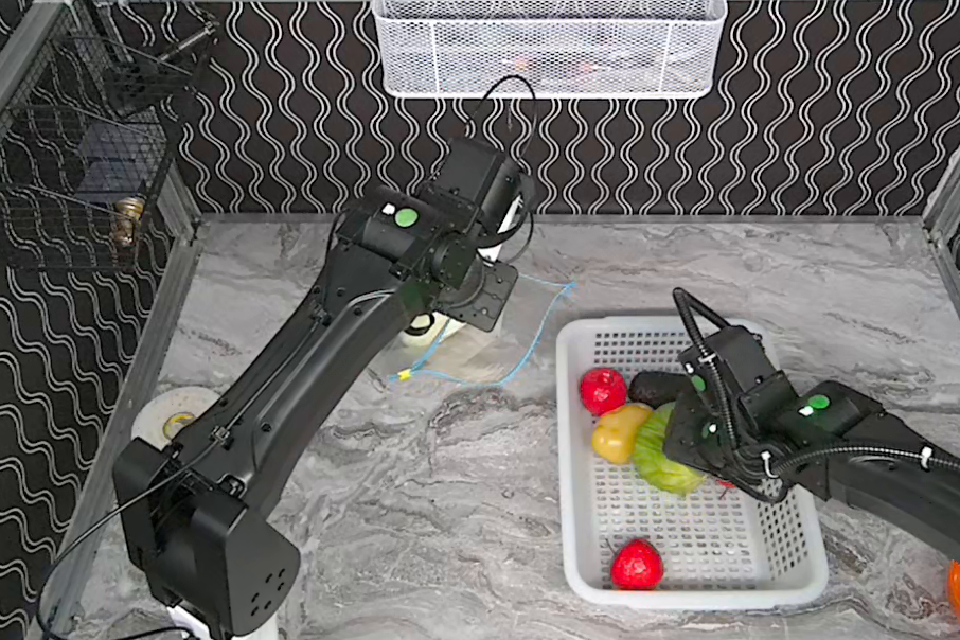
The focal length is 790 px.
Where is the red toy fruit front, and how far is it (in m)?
(636, 565), 0.833 m
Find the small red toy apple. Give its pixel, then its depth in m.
(604, 390), 0.971 m
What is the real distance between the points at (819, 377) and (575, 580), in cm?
46.9
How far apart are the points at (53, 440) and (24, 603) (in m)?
0.18
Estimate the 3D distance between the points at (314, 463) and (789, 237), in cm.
76.7
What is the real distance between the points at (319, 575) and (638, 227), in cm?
68.3
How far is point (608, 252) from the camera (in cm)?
119.2
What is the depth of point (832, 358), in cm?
107.2
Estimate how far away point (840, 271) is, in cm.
116.9
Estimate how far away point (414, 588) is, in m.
0.88
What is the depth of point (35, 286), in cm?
90.4
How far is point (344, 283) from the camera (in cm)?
52.7
